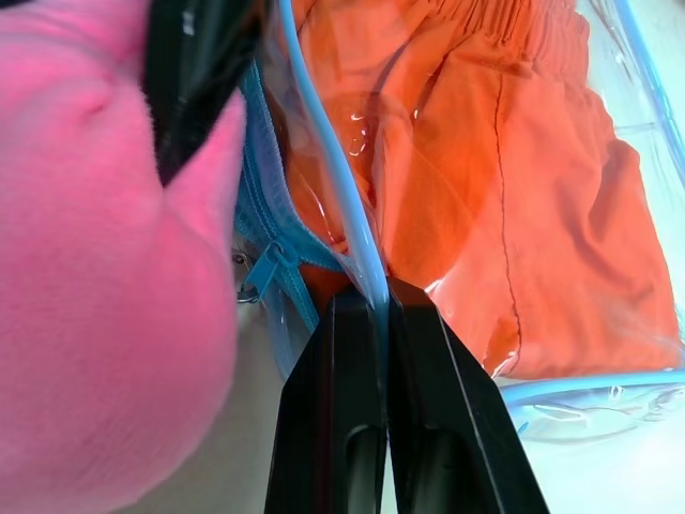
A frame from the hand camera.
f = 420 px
The distance separating the point at x=313, y=16 and the wrinkled orange cloth seen at x=513, y=182 is roughly 0.079 meters.
The point at x=489, y=434 lies at roughly 0.059 meters from the camera.
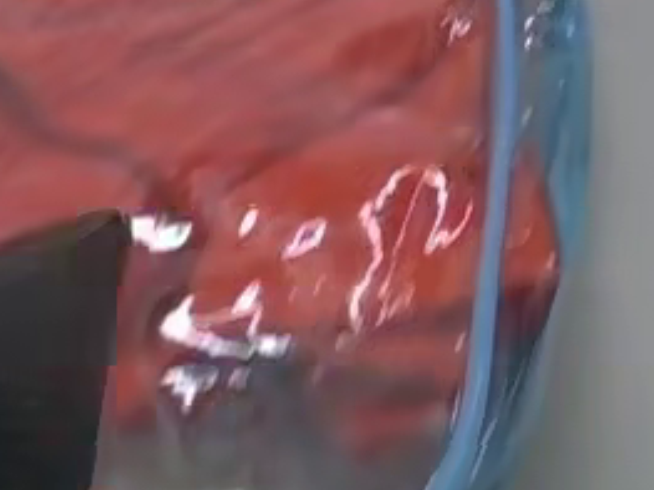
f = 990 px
The distance separating the pouch seen at x=155, y=192 and the point at x=344, y=307 is roughly 0.038 meters.
The pouch seen at x=155, y=192 lies at roughly 0.161 meters from the camera.
